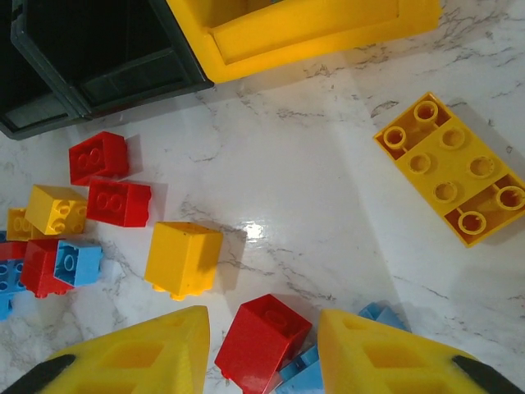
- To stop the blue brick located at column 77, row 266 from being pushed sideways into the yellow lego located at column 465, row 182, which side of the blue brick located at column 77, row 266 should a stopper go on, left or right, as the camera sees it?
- right
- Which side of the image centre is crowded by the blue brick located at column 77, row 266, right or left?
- left
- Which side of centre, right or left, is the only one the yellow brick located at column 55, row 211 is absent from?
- right
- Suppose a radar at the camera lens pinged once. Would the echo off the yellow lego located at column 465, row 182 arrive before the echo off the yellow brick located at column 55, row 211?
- yes
